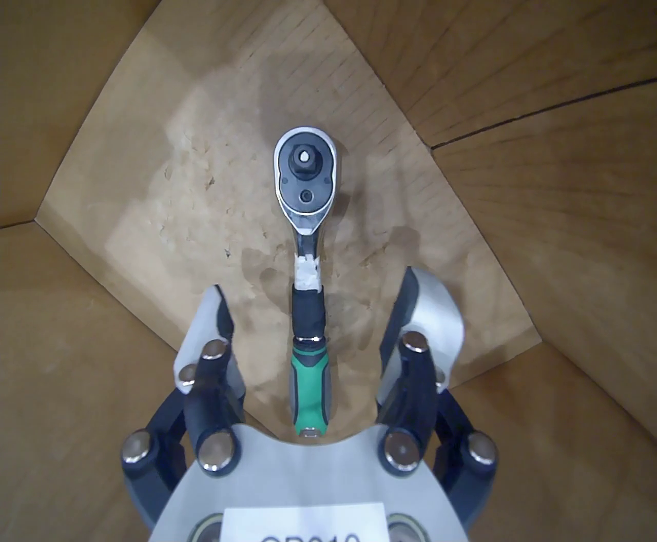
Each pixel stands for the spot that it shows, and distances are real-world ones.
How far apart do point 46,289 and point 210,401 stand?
15.9 cm

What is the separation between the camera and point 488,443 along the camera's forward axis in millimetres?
71

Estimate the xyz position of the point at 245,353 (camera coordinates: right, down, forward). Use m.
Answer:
(-0.058, 0.061, 0.190)

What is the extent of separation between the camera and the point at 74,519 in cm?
9.3

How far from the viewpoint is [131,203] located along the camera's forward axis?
15.7 cm

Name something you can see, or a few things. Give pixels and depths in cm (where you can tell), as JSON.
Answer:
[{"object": "ratchet wrench", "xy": [307, 174]}, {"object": "box floor", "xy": [206, 179], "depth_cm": 15.0}]

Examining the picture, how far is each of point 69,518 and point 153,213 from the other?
0.157 meters

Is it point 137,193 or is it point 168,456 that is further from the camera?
point 137,193

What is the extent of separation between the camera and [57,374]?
0.123 m

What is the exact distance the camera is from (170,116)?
13.9 centimetres

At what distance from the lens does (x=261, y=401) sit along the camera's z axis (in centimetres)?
20.5

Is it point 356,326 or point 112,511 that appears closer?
point 112,511

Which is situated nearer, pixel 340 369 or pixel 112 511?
pixel 112 511

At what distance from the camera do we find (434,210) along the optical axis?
0.147 metres

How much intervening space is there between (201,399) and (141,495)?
2.7 centimetres

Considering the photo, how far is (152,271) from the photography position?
171 mm

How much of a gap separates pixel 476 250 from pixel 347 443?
0.142m

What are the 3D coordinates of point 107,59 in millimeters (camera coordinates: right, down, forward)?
(-124, -125, 128)
